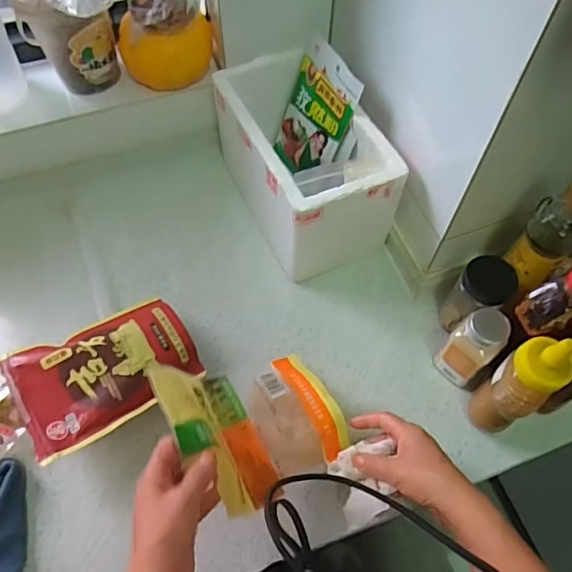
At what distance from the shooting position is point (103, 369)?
56.2cm

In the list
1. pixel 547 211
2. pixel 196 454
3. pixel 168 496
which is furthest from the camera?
pixel 547 211

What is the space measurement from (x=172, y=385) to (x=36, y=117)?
1.626ft

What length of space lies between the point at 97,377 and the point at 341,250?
1.154 feet

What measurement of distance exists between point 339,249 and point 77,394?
1.230 ft

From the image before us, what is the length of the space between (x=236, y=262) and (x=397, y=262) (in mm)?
223

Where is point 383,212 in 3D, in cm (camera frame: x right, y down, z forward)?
(13.7, -10.3, 70.6)

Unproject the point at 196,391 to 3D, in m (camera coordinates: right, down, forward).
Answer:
(-0.095, 0.112, 0.531)

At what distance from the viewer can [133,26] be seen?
0.639 metres

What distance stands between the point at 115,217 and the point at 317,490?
46.8 cm

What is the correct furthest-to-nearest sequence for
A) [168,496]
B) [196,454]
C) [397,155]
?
[397,155] → [196,454] → [168,496]

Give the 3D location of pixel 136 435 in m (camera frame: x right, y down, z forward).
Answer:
(-0.176, 0.176, 0.588)

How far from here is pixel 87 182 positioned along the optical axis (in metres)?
0.747

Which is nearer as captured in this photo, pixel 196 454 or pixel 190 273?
pixel 196 454

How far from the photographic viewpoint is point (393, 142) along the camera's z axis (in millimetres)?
625

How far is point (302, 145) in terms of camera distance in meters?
0.716

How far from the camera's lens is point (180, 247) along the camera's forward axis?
721 mm

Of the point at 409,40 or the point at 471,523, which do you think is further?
the point at 409,40

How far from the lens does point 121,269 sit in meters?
0.687

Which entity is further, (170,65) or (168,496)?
(170,65)

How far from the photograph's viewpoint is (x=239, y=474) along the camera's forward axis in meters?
0.504

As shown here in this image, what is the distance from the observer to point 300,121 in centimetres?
70.6

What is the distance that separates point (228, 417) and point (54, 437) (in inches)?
7.17
